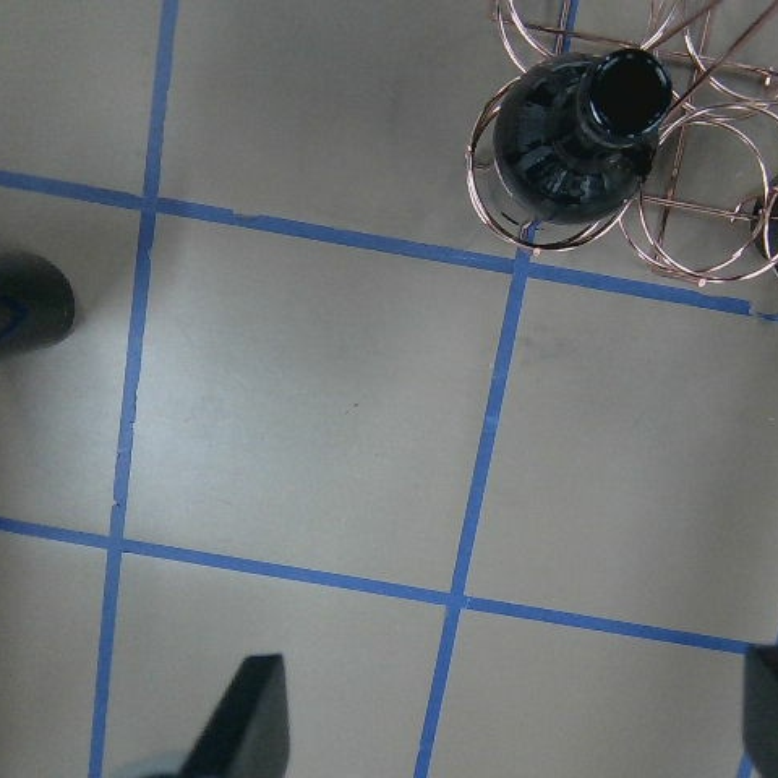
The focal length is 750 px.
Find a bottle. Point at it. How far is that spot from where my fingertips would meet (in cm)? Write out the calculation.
Where the fingertips would meet: at (511, 665), depth: about 16.0 cm
Bottle: at (553, 149), depth: about 30.2 cm
Forward = object depth - fingertip depth = 30.2 - 16.0 = 14.2 cm
Right of the fingertips: about 2.7 cm
Down from the fingertips: about -15.4 cm
Straight-line distance = sqrt(forward^2 + right^2 + down^2) = sqrt(14.2^2 + 2.7^2 + (-15.4)^2) = 21.1 cm
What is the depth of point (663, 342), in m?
0.495
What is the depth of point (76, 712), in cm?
55.4
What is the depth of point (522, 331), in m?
0.495
